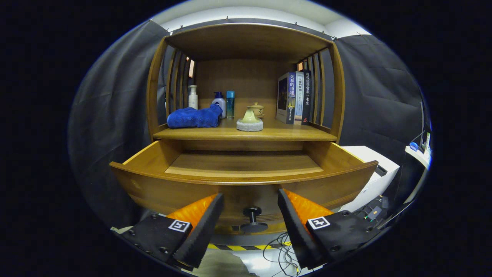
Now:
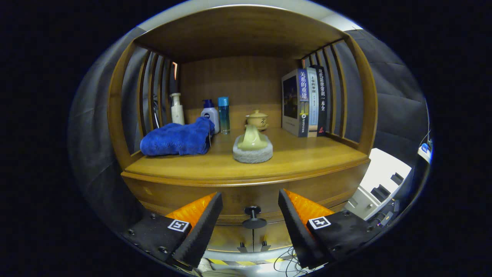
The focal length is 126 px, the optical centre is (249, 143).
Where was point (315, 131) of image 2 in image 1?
[300, 120]
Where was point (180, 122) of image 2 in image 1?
[195, 107]
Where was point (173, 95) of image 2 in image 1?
[191, 86]
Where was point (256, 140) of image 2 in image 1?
[252, 117]
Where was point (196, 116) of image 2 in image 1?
[208, 104]
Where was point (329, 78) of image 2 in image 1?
[314, 80]
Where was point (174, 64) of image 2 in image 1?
[192, 61]
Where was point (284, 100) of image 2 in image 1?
[278, 96]
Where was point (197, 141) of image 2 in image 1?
[213, 117]
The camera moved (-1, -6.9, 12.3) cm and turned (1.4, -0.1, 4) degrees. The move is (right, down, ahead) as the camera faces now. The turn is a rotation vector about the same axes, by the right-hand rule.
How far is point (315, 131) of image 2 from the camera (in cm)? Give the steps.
In image 1: (300, 120)
Lens distortion: too large to triangulate
Depth by eye: about 36.6 cm
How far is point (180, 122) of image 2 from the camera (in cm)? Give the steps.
In image 1: (195, 107)
Lens distortion: too large to triangulate
Depth by eye: about 40.5 cm
